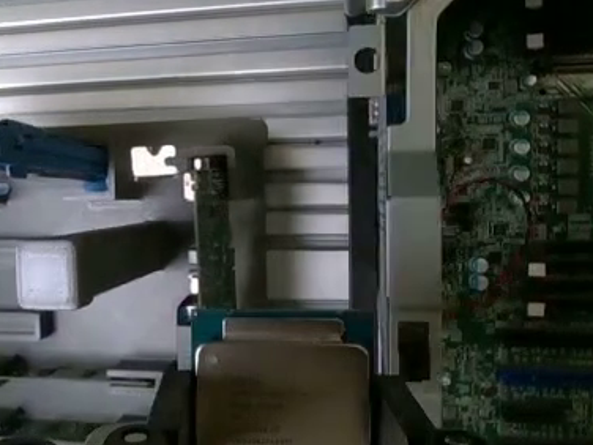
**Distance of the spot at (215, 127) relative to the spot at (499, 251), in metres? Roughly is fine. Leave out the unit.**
0.18

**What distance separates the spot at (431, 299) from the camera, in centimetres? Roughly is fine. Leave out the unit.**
20

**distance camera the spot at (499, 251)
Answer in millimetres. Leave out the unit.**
347

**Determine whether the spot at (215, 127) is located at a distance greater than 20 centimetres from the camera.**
Yes

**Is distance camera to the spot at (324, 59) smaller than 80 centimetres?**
Yes

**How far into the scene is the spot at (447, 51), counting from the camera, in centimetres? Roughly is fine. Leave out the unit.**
35

